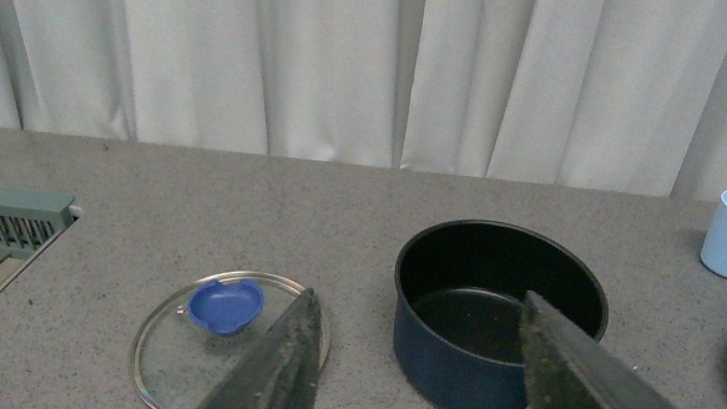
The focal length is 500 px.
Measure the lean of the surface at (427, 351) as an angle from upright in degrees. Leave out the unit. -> 3
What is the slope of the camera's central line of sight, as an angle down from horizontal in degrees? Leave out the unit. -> 33
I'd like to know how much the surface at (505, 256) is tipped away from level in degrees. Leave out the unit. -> 85
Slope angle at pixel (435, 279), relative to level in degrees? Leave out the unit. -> 85
